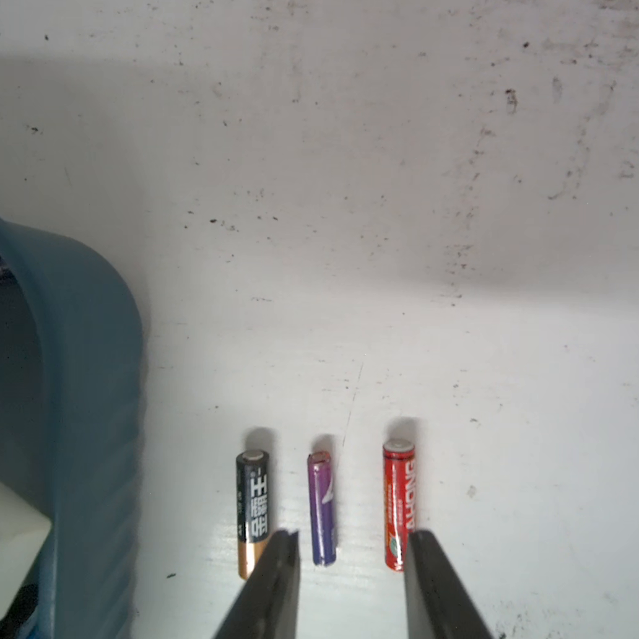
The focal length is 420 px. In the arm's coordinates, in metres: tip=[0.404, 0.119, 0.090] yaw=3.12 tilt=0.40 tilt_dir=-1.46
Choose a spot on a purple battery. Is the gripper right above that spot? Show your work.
Purple battery: pixel (321, 506)
Where the gripper would land: (356, 429)
Gap right in the picture: about -0.013 m
Gap up in the picture: about -0.028 m
Picture right, in the arm's axes = (cos(yaw), sin(yaw)) = (cos(3.12), sin(3.12)) = (-1.000, 0.022)
Picture up, in the arm's axes = (-sin(yaw), cos(yaw)) = (-0.022, -1.000)
Move = gap right * picture right + gap up * picture up = -0.013 * (-1.000, 0.022) + (-0.028) * (-0.022, -1.000) = (0.014, 0.028) m
Goal = tip + move = (0.404, 0.119) + (0.014, 0.028) = (0.418, 0.147) m
Length of the move = sqrt(0.014^2 + 0.028^2) = 0.031 m
Lined up (within 0.02 m)? 0.031 >= 0.02, so no
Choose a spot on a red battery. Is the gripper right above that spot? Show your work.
Red battery: pixel (398, 499)
Where the gripper would land: (356, 429)
Gap right in the picture: about 0.017 m
Gap up in the picture: about -0.023 m
Picture right, in the arm's axes = (cos(yaw), sin(yaw)) = (cos(3.12), sin(3.12)) = (-1.000, 0.022)
Picture up, in the arm's axes = (-sin(yaw), cos(yaw)) = (-0.022, -1.000)
Move = gap right * picture right + gap up * picture up = 0.017 * (-1.000, 0.022) + (-0.023) * (-0.022, -1.000) = (-0.016, 0.023) m
Goal = tip + move = (0.404, 0.119) + (-0.016, 0.023) = (0.388, 0.142) m
Length of the move = sqrt((-0.016)^2 + 0.023^2) = 0.028 m
Lined up (within 0.02 m)? 0.028 >= 0.02, so no
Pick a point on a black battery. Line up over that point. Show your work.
Black battery: pixel (252, 506)
Where the gripper would land: (356, 429)
Gap right in the picture: about -0.041 m
Gap up in the picture: about -0.027 m
Picture right, in the arm's axes = (cos(yaw), sin(yaw)) = (cos(3.12), sin(3.12)) = (-1.000, 0.022)
Picture up, in the arm's axes = (-sin(yaw), cos(yaw)) = (-0.022, -1.000)
Move = gap right * picture right + gap up * picture up = -0.041 * (-1.000, 0.022) + (-0.027) * (-0.022, -1.000) = (0.042, 0.026) m
Goal = tip + move = (0.404, 0.119) + (0.042, 0.026) = (0.446, 0.145) m
Length of the move = sqrt(0.042^2 + 0.026^2) = 0.049 m
Already lined up (within 0.02 m)? 0.049 >= 0.02, so no
